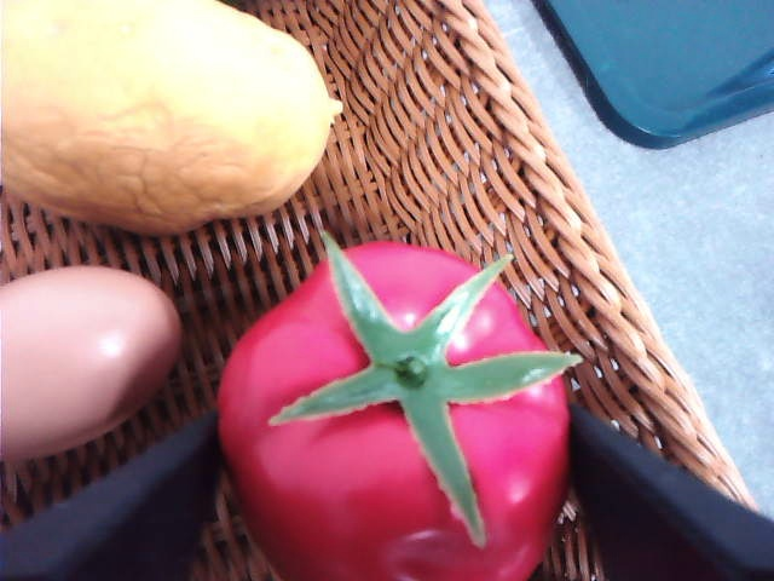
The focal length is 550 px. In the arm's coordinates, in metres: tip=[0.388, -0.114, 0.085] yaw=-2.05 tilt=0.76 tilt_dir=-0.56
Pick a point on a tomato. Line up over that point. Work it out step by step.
Tomato: pixel (399, 484)
Where the gripper would land: (400, 423)
Error right in the picture ≈ -0.002 m
Error up in the picture ≈ -0.015 m
Picture right, in the arm's axes = (cos(yaw), sin(yaw)) = (cos(-2.05), sin(-2.05)) = (-0.461, -0.887)
Picture up, in the arm's axes = (-sin(yaw), cos(yaw)) = (0.887, -0.461)
Move = error right · picture right + error up · picture up = -0.002 · (-0.461, -0.887) + (-0.015) · (0.887, -0.461) = (-0.012, 0.009) m
New position = tip + move = (0.388, -0.114) + (-0.012, 0.009) = (0.376, -0.105) m
Distance to move = √((-0.012)² + 0.009²) = 0.015 m
Lined up already (within 0.02 m)? 0.015 < 0.02, so yes
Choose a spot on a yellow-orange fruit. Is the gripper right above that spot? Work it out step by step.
Yellow-orange fruit: pixel (145, 109)
Where the gripper would land: (400, 423)
Error right in the picture ≈ -0.061 m
Error up in the picture ≈ 0.071 m
Picture right, in the arm's axes = (cos(yaw), sin(yaw)) = (cos(-2.05), sin(-2.05)) = (-0.461, -0.887)
Picture up, in the arm's axes = (-sin(yaw), cos(yaw)) = (0.887, -0.461)
Move = error right · picture right + error up · picture up = -0.061 · (-0.461, -0.887) + 0.071 · (0.887, -0.461) = (0.091, 0.021) m
New position = tip + move = (0.388, -0.114) + (0.091, 0.021) = (0.479, -0.093) m
Distance to move = √(0.091² + 0.021²) = 0.093 m
Lined up (within 0.02 m)? 0.093 ≥ 0.02, so no
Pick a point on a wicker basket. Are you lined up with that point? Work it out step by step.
Wicker basket: pixel (556, 217)
Where the gripper would land: (400, 423)
Error right in the picture ≈ 0.040 m
Error up in the picture ≈ 0.051 m
Picture right, in the arm's axes = (cos(yaw), sin(yaw)) = (cos(-2.05), sin(-2.05)) = (-0.461, -0.887)
Picture up, in the arm's axes = (-sin(yaw), cos(yaw)) = (0.887, -0.461)
Move = error right · picture right + error up · picture up = 0.040 · (-0.461, -0.887) + 0.051 · (0.887, -0.461) = (0.027, -0.059) m
New position = tip + move = (0.388, -0.114) + (0.027, -0.059) = (0.415, -0.173) m
Distance to move = √(0.027² + (-0.059)²) = 0.065 m
Lined up (within 0.02 m)? 0.065 ≥ 0.02, so no
